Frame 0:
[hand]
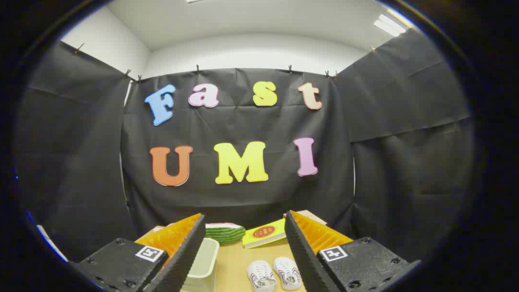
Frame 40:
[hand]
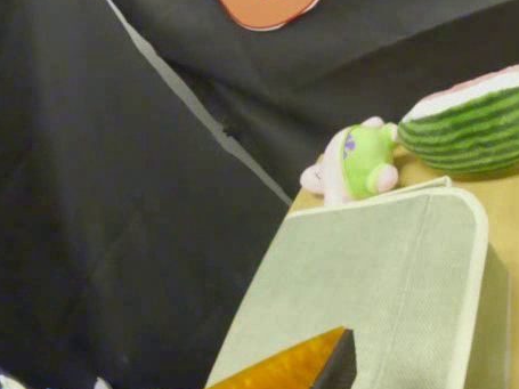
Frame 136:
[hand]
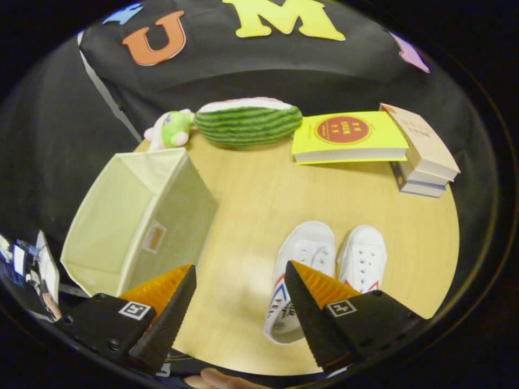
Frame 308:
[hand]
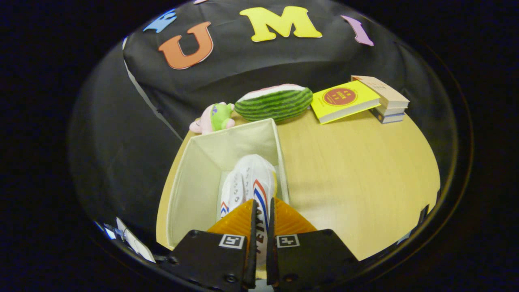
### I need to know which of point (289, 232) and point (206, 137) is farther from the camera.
point (206, 137)

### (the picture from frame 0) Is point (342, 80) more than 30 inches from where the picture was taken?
yes

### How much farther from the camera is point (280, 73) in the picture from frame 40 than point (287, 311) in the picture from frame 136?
27.1 inches

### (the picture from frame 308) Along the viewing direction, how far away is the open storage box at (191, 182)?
8.0 inches

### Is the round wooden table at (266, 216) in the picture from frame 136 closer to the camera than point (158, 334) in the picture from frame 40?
yes

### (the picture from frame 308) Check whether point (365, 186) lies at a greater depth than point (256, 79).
no

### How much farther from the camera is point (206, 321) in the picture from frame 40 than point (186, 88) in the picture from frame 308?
19.7 inches

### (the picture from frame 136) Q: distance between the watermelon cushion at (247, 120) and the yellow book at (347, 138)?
8.9 inches

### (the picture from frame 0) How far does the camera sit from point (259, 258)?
21.4 inches

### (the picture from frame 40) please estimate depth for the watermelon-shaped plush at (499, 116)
14.2 inches

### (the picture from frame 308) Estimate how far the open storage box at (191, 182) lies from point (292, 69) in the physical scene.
26.4 inches

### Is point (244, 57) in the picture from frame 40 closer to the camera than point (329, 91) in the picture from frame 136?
no

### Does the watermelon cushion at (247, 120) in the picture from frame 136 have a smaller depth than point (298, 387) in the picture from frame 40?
no

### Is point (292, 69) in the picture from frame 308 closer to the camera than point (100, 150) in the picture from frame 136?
yes

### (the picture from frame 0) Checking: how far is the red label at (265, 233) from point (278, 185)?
15.7 inches

